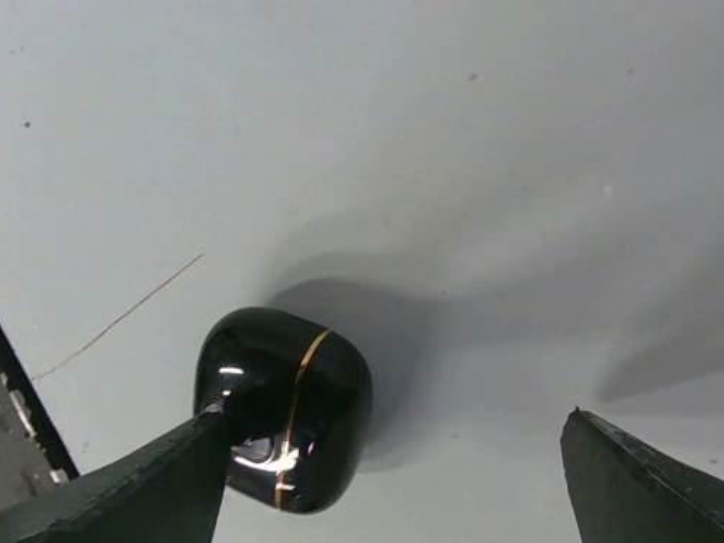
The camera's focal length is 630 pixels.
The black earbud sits 0.142 m from the camera.
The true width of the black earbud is 0.042 m.
